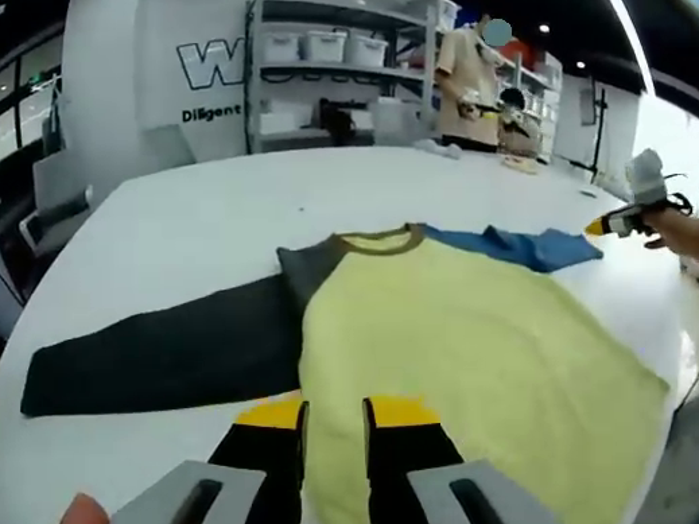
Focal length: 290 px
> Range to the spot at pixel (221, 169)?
The camera is 75 centimetres from the spot at pixel (221, 169).
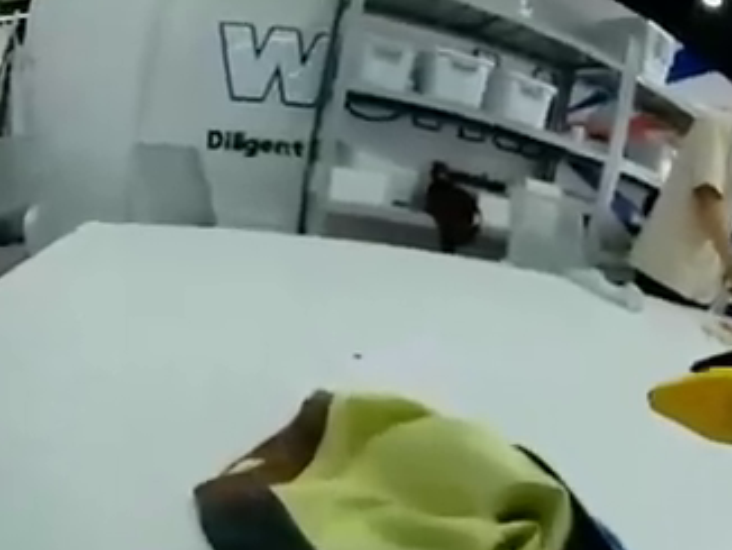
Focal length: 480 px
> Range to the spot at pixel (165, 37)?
The camera is 219 centimetres from the spot at pixel (165, 37).
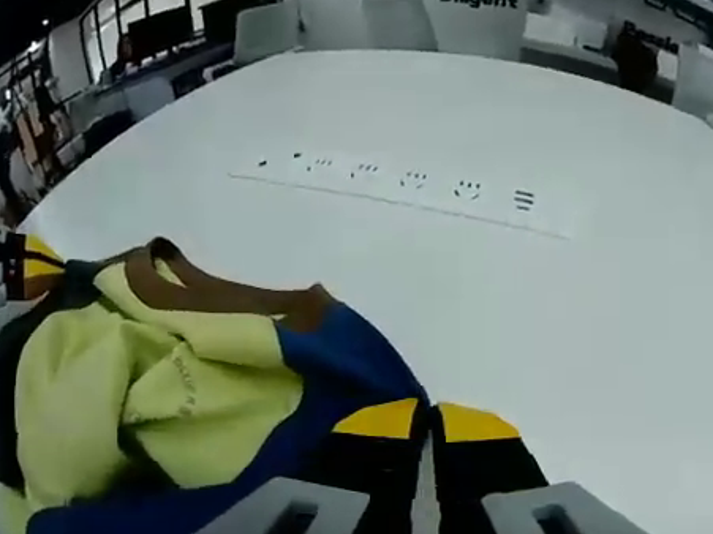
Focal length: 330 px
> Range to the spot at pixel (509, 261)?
The camera is 18 centimetres from the spot at pixel (509, 261).
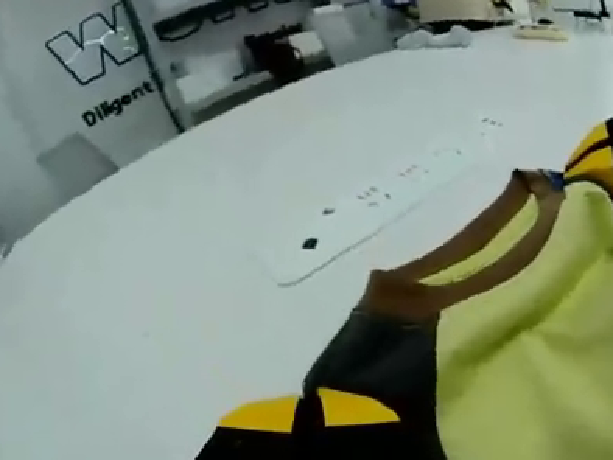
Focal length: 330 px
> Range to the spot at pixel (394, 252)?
The camera is 18 centimetres from the spot at pixel (394, 252).
